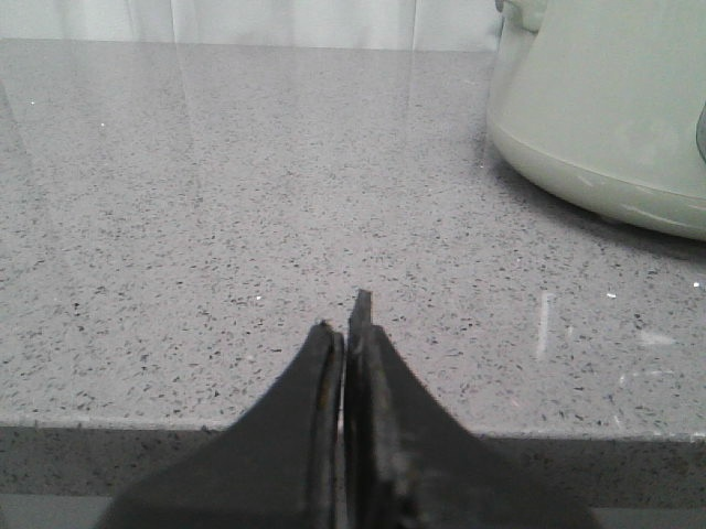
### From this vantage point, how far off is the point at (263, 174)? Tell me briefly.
Its depth is about 359 mm.

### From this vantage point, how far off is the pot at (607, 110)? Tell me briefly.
Its depth is about 263 mm.

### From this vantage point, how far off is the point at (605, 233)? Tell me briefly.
Its depth is about 297 mm.

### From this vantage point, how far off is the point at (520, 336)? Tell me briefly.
Its depth is about 220 mm.

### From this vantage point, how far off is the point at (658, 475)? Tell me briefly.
Its depth is about 181 mm.

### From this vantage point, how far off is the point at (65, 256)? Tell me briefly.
Its depth is about 266 mm.

